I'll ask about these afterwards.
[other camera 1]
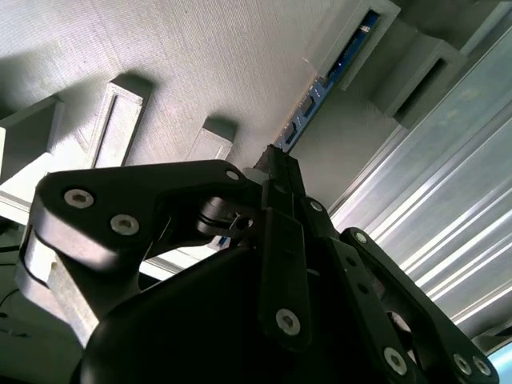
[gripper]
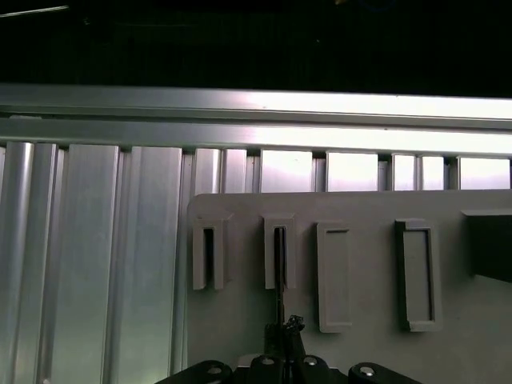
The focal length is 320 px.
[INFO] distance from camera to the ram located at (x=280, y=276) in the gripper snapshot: 166 millimeters
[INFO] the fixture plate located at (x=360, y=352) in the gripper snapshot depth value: 178 millimeters
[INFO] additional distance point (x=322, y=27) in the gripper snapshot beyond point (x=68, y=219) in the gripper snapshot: 714 millimeters
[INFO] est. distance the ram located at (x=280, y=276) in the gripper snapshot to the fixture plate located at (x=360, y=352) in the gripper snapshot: 67 millimeters
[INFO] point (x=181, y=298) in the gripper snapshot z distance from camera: 185 millimeters
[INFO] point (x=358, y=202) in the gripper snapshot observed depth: 182 millimeters
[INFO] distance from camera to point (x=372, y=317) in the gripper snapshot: 179 millimeters
